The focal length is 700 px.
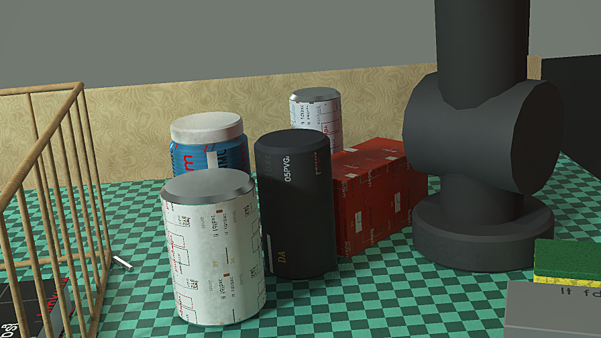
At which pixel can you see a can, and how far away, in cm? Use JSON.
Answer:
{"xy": [296, 202], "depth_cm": 58.3}

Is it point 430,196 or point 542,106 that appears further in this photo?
point 430,196

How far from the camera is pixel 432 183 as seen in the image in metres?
0.817

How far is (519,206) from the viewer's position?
0.616 metres

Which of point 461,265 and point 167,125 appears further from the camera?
point 167,125

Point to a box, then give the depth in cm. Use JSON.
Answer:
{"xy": [373, 193], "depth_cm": 65.3}

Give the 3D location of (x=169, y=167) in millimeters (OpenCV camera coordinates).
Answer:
(-188, -1, 996)

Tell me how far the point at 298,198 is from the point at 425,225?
123 millimetres

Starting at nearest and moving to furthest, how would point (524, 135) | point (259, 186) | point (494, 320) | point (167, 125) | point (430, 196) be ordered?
point (494, 320) → point (524, 135) → point (259, 186) → point (430, 196) → point (167, 125)

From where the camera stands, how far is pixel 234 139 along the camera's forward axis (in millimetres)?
630

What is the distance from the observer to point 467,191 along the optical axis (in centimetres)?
60.5

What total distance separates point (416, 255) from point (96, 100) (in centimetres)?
53.4

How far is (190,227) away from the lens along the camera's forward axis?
20.24 inches

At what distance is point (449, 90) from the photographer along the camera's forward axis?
0.587 metres

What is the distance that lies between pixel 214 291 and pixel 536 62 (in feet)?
2.097

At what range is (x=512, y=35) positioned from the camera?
1.824ft

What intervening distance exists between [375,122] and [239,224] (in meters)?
0.502

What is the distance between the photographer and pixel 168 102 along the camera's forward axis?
3.170 feet

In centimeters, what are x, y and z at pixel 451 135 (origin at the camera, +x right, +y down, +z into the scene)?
(12.8, -2.9, 58.7)
